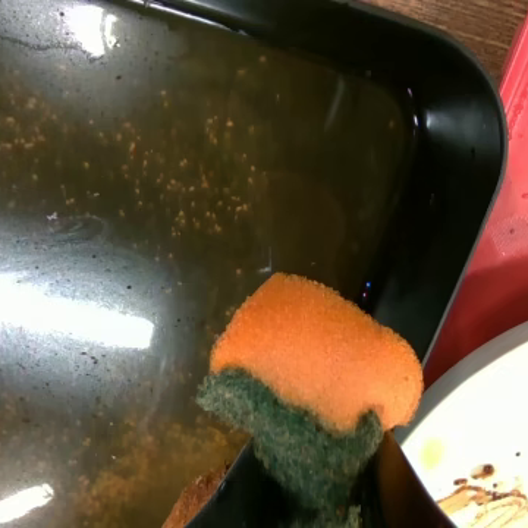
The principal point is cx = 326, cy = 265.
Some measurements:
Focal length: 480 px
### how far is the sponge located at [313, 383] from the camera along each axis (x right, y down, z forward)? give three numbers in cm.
[-0.2, 1.9, 7.6]

